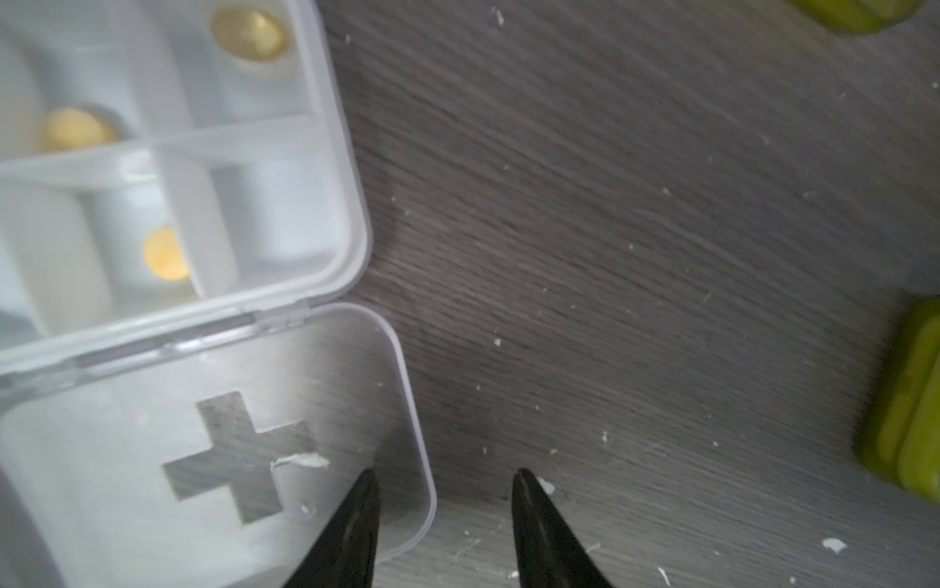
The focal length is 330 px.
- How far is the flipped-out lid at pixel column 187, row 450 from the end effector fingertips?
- It's 7.4 cm.
